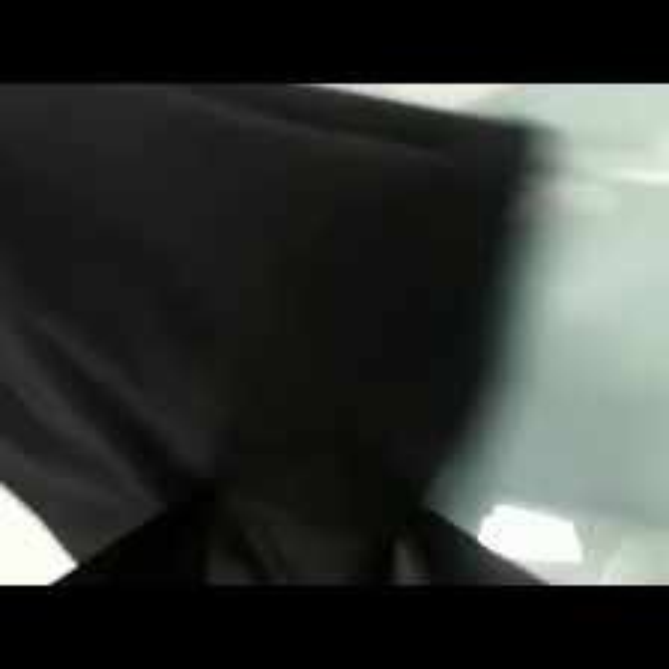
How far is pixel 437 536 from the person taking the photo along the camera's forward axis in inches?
6.19

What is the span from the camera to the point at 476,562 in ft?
0.47

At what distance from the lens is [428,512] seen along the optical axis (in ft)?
0.56

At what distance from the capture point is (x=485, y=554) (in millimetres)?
146

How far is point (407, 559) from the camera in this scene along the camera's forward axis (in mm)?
166
